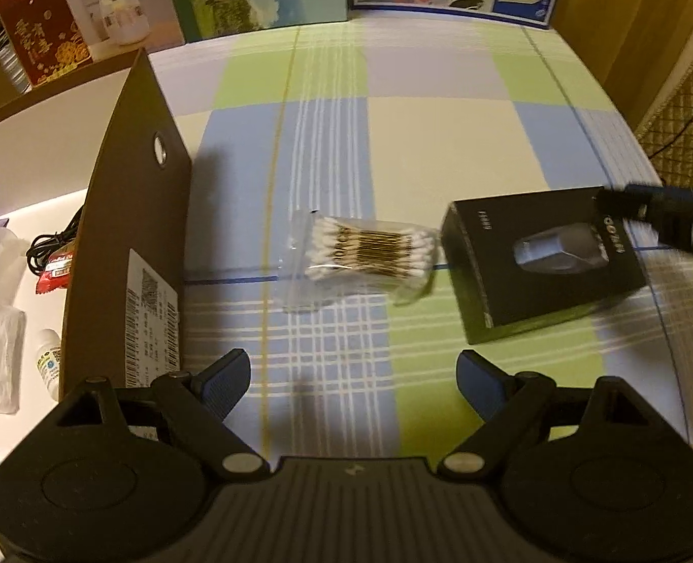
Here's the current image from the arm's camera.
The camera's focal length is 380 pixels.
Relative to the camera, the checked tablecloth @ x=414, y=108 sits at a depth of 0.305 meters.
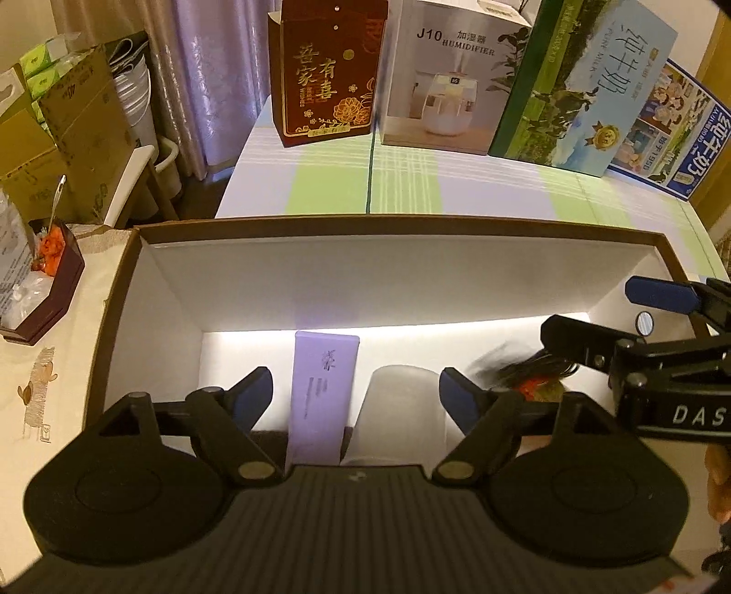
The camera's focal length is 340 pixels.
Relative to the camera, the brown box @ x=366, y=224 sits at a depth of 0.154 meters.
